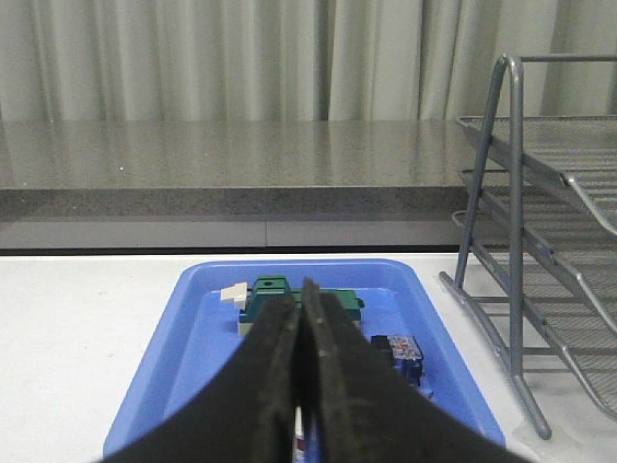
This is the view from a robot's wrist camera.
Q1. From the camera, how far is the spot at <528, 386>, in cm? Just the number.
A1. 46.5

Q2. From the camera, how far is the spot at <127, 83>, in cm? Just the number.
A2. 120.0

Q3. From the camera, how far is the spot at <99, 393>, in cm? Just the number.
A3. 45.5

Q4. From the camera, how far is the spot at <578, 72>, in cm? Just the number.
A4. 127.7

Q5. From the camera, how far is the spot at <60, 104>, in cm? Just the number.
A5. 121.3

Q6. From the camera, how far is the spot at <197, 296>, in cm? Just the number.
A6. 59.0

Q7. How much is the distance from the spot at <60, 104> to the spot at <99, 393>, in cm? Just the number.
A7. 95.3

